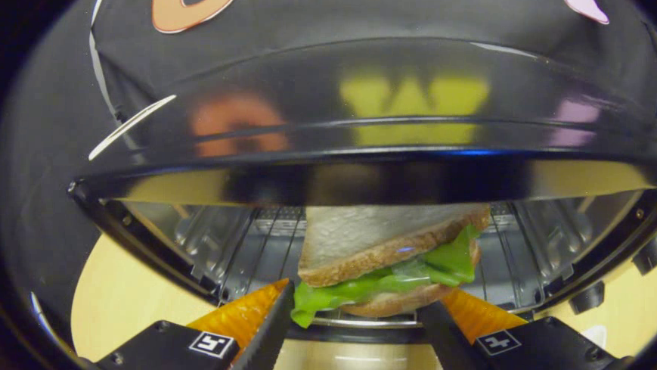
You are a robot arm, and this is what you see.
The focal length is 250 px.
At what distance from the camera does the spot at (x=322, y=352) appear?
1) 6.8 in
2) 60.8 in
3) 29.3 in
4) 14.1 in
1
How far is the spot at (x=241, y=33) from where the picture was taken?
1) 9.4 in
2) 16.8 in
2
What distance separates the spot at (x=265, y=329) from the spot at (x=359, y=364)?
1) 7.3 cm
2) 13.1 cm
2
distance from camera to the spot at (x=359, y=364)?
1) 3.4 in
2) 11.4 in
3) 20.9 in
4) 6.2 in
4
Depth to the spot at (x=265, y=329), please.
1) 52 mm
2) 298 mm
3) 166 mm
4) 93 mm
4
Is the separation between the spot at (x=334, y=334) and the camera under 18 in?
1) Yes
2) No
1
